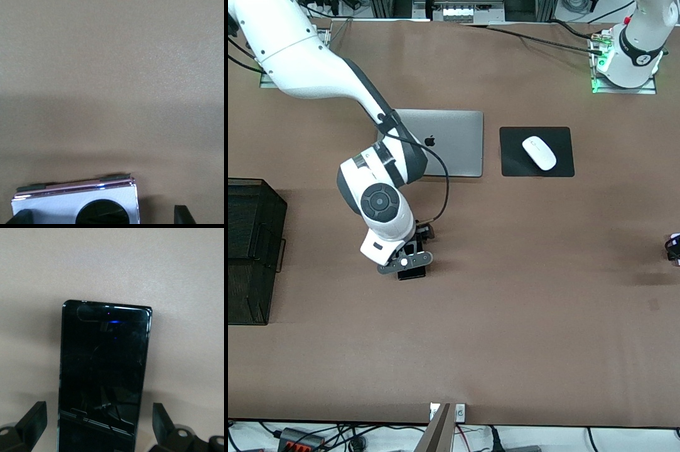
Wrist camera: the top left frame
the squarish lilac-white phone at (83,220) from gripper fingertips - 24 millimeters.
